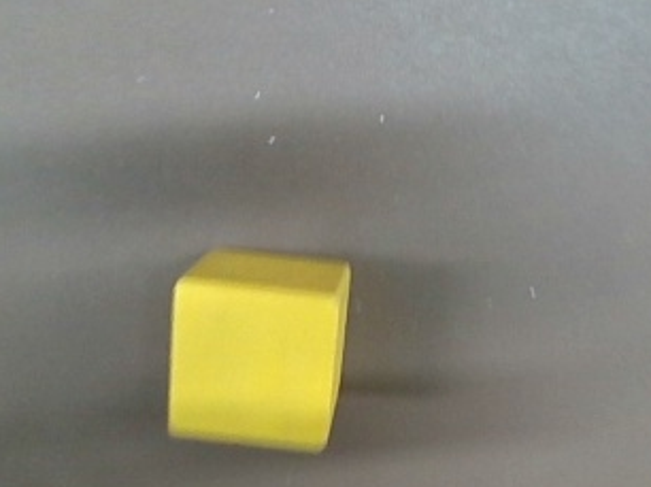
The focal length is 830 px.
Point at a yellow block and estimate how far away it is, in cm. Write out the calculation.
Location: (258, 345)
Opposite edges: (172, 340), (341, 357)
Apparent size = √((341 − 172)² + (357 − 340)²) = 170 px
Real size ≈ 5.5 cm
Depth = focal length × real size / apparent size = 830 × 5.5 / 170 = 26.9 cm
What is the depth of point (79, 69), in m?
0.288
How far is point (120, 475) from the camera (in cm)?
32.7
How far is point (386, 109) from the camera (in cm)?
29.2
